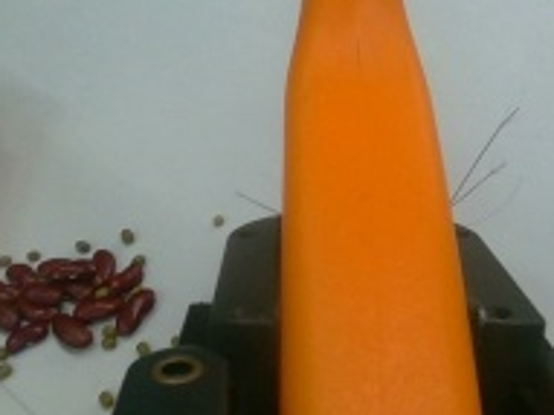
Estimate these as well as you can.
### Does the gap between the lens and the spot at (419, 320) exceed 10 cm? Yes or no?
No.

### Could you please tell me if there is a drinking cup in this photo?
No, there is no drinking cup in view.

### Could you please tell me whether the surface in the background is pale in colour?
Yes, it is pale.

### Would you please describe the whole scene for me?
A long, smooth orange object rises from the bottom of the view between dark gripper parts, with a few thin dark strands sticking out at its sides. To the left, a pile of dark red beans lies on a pale surface, with small greenish-brown round beans or seeds scattered around it.

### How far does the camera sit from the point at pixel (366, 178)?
Around 8.8 cm.

